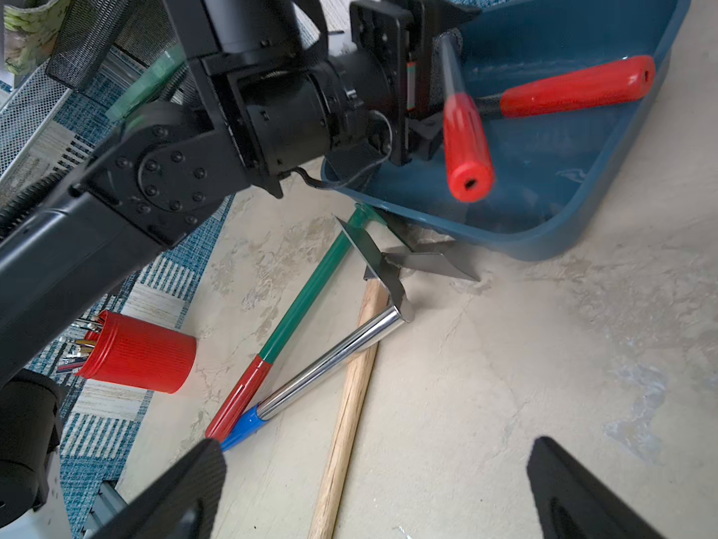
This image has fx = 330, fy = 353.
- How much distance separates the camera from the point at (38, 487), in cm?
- 27.5 cm
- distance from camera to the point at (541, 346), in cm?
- 27.3 cm
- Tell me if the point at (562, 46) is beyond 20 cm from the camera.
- Yes
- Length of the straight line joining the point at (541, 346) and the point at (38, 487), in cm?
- 41.9 cm
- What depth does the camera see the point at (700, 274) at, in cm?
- 22.4 cm
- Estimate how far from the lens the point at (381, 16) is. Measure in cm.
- 22.8 cm
